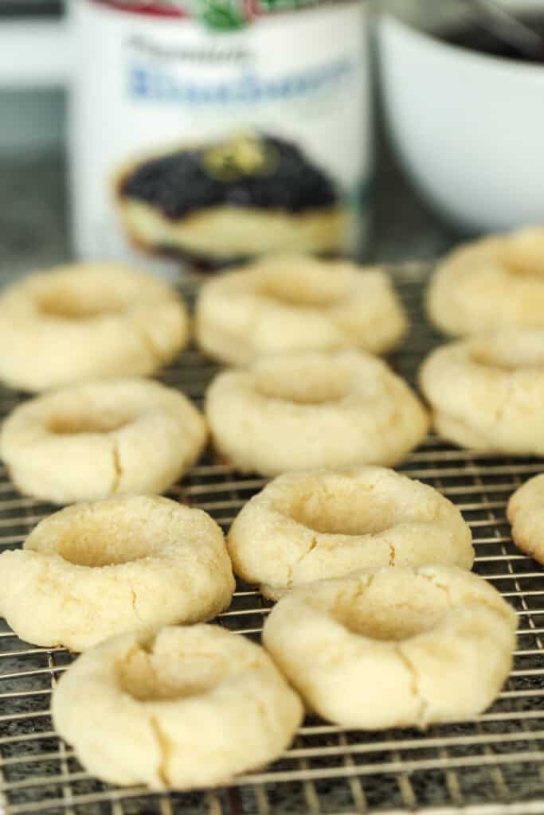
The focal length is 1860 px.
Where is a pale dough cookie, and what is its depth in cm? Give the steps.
Position in the image: (396, 646)
Edges: (266, 646), (513, 644)
Size in the image = √((513 - 266)² + (646 - 644)²) = 247 px
True size ≈ 5.5 cm
Depth = focal length × true size / size in the image = 1860 × 5.5 / 247 = 41.4 cm
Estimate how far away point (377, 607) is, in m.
0.432
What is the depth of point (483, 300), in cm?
56.4
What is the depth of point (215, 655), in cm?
41.6
